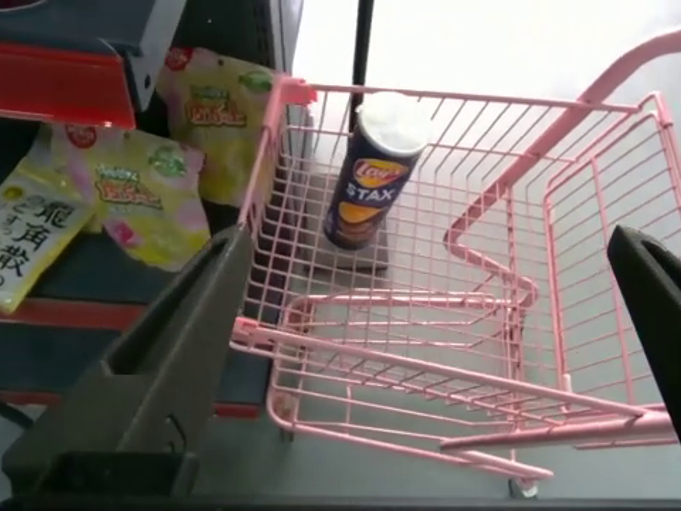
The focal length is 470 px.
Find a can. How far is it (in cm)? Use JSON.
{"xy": [389, 139], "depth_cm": 41.0}
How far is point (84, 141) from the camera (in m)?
0.503
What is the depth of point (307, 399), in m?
1.052
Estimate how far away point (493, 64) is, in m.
1.726
